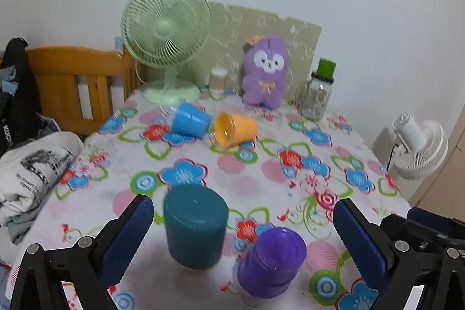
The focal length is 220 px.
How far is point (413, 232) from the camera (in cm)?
9.0
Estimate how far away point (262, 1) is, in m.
0.579
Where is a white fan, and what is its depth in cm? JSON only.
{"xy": [424, 138], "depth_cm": 64.5}
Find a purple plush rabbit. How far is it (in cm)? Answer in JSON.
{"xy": [266, 60], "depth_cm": 60.9}
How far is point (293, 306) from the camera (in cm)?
19.4
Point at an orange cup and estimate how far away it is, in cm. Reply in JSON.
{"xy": [232, 129], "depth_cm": 41.1}
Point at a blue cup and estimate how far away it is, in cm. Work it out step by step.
Pixel: (189, 121)
Opposite edges: (173, 115), (209, 125)
Size in the image = √((209 - 173)² + (125 - 115)²) = 37 px
Actual size ≈ 7.7 cm
Depth = focal length × actual size / size in the image = 220 × 7.7 / 37 = 45.8 cm
